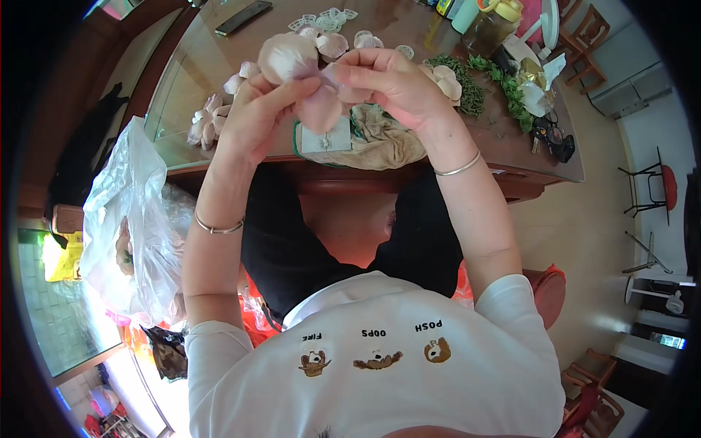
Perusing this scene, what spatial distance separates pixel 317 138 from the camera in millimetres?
341

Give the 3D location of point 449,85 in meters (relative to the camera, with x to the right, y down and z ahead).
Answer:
(0.178, -0.275, 0.354)

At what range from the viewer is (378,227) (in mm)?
856

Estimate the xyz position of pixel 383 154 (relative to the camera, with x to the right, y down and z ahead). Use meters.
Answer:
(0.038, -0.116, 0.357)

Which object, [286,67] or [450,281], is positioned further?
[450,281]

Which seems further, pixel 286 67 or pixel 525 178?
pixel 525 178

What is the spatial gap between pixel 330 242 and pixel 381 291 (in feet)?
1.938

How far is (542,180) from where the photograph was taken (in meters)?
0.486

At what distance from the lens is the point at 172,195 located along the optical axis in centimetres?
39.0

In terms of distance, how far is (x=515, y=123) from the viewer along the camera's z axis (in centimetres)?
38.9

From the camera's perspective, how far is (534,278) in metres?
0.605

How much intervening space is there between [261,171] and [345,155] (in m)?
0.167

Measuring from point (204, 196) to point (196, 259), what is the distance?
82 mm

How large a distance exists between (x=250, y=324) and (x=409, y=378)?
0.634 m

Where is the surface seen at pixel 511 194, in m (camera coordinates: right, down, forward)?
(0.536, -0.107, 0.654)

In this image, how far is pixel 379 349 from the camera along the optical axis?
0.198 metres

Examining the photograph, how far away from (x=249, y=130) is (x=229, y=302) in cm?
23.3

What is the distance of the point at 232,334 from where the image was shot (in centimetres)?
21.3

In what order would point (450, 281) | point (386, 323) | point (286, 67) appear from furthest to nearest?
point (450, 281)
point (386, 323)
point (286, 67)

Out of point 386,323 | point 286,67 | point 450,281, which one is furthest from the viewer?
point 450,281

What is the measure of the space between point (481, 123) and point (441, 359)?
0.425m

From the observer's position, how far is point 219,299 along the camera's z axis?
25.3cm
